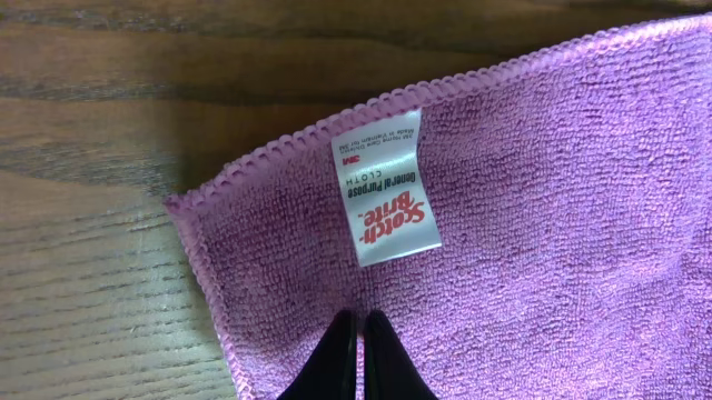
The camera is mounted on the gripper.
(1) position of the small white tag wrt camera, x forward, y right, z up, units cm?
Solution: (9.3, 0.8, -0.3)
